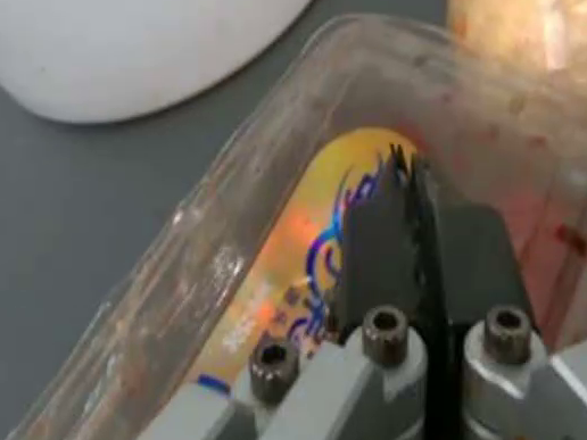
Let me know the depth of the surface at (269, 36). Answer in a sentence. It's about 9.4 inches away.
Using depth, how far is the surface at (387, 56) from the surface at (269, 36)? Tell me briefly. Approximately 2.6 inches.
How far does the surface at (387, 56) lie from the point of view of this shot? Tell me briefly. 7.5 inches or so.
